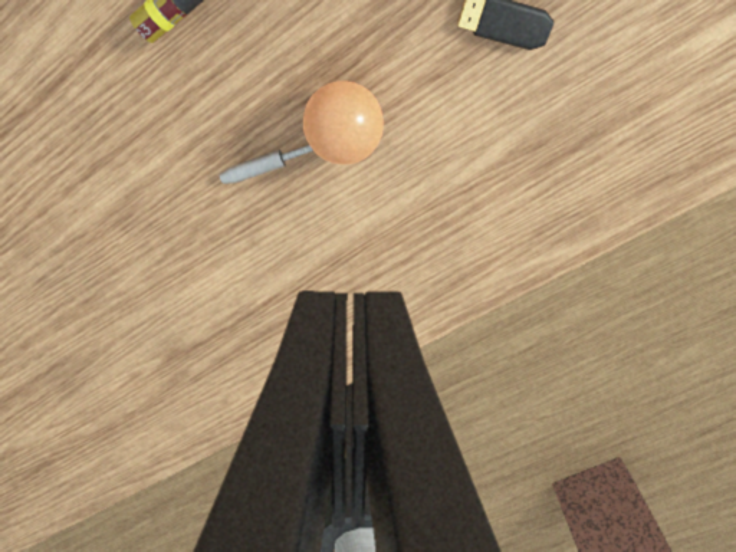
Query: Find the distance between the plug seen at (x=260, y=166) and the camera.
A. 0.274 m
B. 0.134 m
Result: A
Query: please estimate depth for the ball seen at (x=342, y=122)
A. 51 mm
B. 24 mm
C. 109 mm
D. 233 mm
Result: D
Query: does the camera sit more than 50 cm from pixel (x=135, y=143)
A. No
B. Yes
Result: A
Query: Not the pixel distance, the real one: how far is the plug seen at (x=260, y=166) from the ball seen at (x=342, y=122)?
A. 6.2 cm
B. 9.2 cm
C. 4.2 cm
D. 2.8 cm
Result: A
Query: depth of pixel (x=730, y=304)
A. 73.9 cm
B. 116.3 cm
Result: B
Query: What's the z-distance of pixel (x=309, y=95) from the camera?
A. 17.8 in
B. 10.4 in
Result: B
